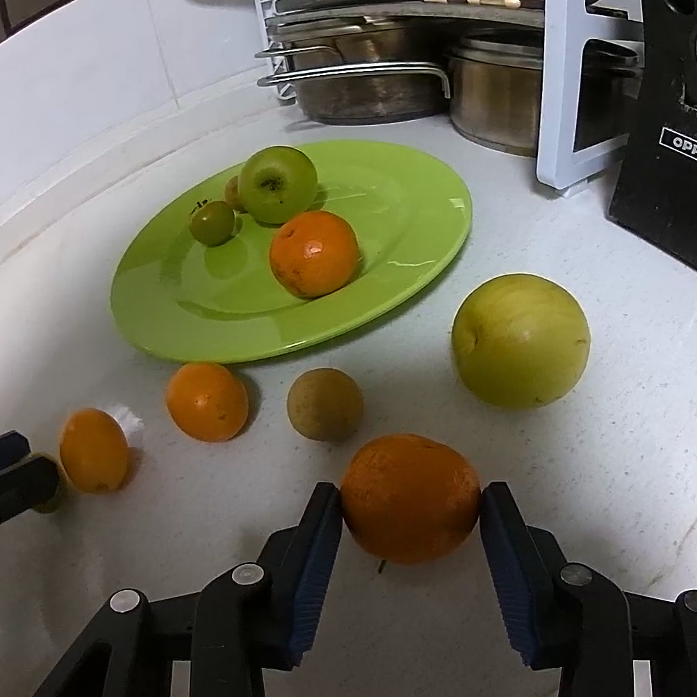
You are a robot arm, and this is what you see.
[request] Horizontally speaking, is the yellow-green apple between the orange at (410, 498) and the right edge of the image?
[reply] yes
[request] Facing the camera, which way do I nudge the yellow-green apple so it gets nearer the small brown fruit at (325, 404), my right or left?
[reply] right
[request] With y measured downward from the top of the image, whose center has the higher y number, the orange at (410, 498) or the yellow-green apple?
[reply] the orange
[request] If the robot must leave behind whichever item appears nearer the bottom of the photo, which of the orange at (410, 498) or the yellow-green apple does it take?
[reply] the yellow-green apple
